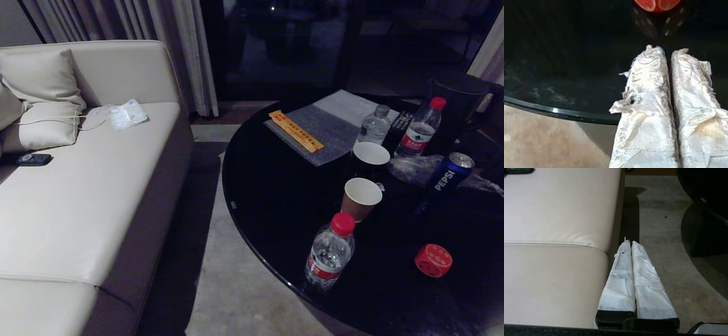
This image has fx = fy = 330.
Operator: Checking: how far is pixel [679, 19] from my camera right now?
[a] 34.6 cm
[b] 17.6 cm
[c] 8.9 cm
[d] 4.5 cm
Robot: a
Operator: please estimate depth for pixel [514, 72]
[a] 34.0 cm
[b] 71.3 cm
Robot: a
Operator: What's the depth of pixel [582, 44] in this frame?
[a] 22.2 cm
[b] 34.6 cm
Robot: b
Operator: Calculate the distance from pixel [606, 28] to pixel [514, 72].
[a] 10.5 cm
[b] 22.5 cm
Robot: a
